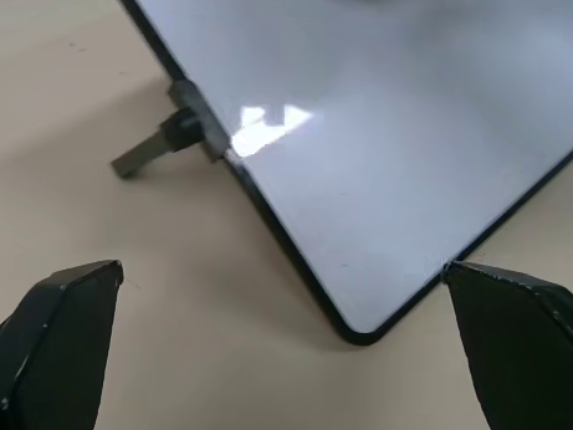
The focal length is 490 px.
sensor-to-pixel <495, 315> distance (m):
0.088
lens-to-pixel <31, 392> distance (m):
0.059
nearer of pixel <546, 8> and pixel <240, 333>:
pixel <240, 333>
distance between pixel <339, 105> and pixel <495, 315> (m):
0.150
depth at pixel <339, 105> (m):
0.223
